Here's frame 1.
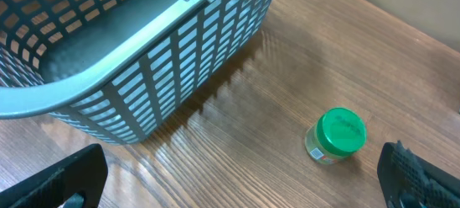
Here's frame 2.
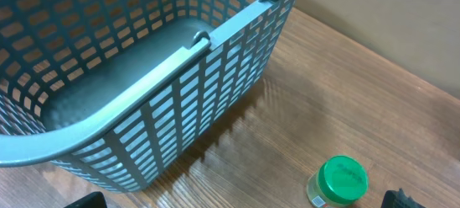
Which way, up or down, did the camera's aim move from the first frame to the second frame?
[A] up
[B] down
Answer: A
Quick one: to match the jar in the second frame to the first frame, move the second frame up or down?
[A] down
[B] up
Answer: B
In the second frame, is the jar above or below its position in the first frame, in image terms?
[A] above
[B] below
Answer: B
